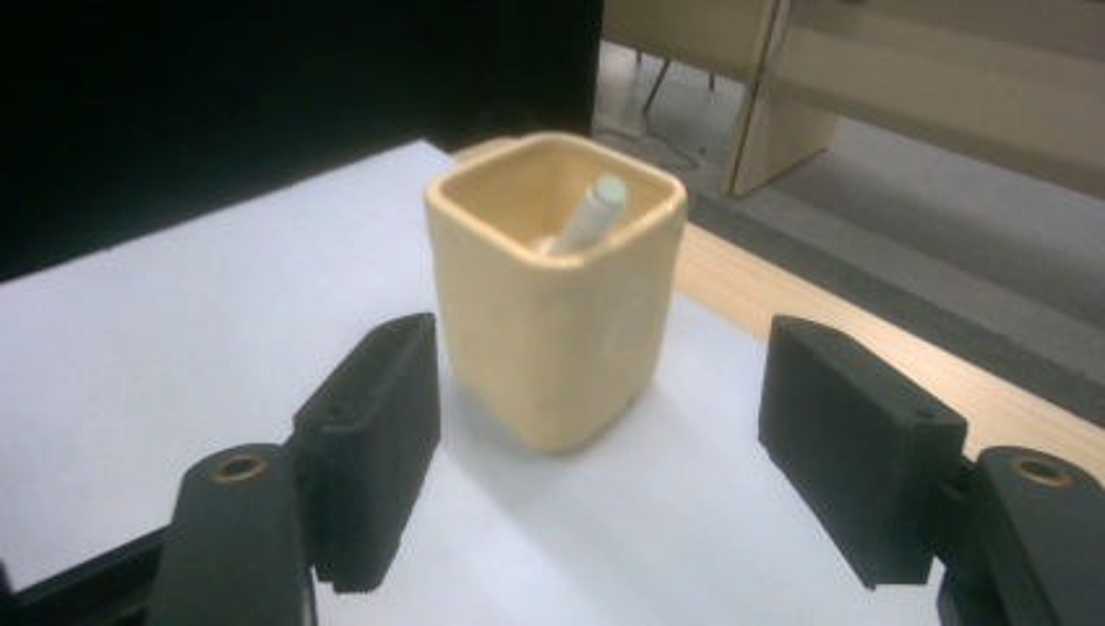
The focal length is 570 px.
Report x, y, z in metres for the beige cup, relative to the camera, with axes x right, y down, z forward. (0.001, 0.002, 0.197)
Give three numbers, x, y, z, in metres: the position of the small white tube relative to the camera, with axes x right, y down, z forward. (0.015, -0.033, 0.175)
